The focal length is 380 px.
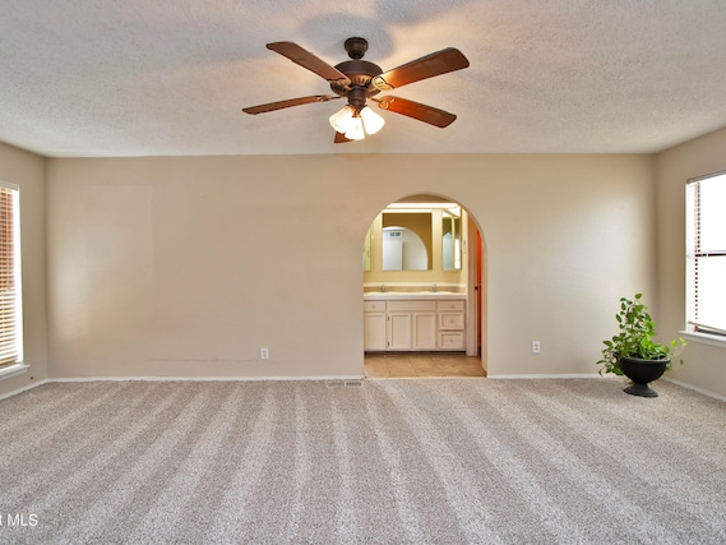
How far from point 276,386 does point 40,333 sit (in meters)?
2.49

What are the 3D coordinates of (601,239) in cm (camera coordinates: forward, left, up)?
(404, -250, 35)

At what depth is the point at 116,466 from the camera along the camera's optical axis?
224 cm

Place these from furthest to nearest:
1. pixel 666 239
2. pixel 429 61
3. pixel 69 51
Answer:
pixel 666 239, pixel 69 51, pixel 429 61

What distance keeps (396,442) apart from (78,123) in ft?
11.2

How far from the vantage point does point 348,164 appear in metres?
3.96

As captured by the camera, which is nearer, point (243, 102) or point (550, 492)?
point (550, 492)

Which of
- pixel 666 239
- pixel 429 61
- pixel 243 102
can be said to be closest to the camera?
pixel 429 61

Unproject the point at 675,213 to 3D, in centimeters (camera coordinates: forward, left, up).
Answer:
(382, -309, 58)

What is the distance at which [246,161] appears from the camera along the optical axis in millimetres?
3952

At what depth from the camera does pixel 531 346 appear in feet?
13.2

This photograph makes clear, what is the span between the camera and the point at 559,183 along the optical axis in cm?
402

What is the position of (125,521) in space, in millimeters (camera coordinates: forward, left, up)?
(1769, 1114, -1167)

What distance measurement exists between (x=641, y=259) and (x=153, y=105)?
4733 millimetres

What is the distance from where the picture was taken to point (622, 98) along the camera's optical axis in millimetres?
2677

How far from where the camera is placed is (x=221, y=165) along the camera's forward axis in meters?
3.95

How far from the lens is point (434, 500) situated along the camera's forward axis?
1.94 meters

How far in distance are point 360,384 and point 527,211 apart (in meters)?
2.50

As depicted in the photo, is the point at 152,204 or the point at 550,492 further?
the point at 152,204

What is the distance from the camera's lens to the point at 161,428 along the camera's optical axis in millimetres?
2770

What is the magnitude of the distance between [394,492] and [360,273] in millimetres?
2281

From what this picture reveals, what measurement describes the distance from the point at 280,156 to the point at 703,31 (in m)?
3.27

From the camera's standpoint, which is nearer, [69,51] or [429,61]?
[429,61]
